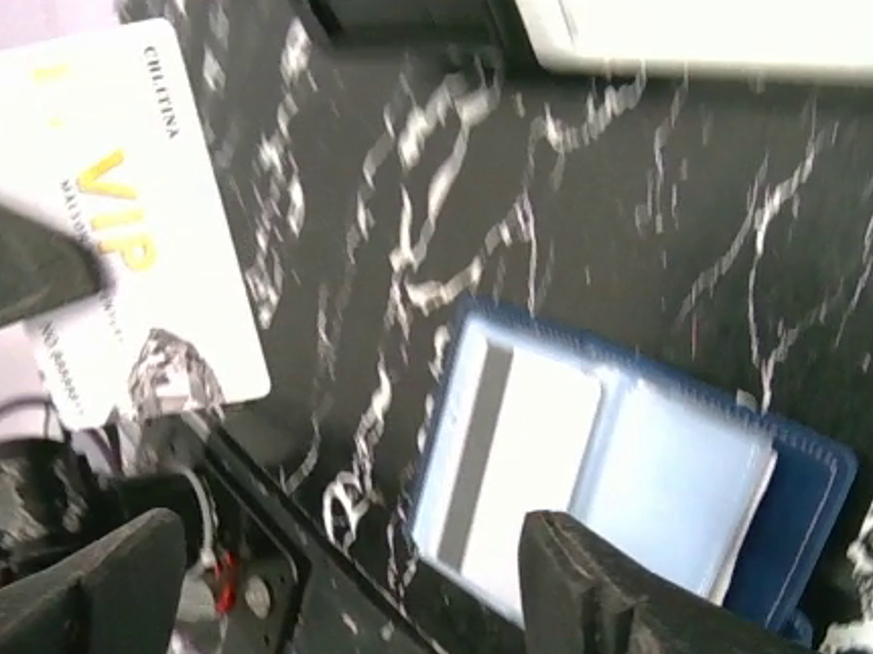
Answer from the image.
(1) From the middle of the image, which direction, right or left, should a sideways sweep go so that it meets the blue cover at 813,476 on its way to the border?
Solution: right
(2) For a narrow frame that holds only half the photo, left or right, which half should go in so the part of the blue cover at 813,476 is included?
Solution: right
